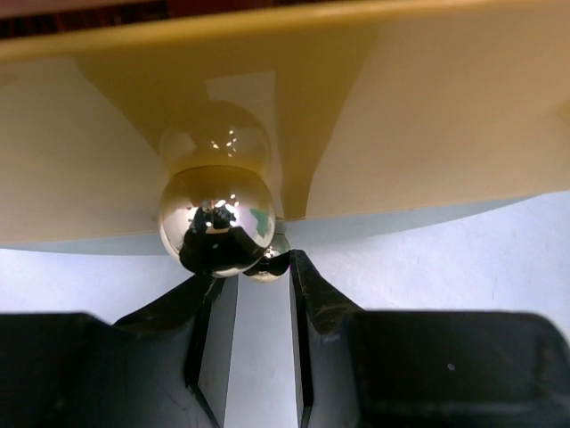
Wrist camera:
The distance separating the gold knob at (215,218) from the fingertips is 2.8 inches.
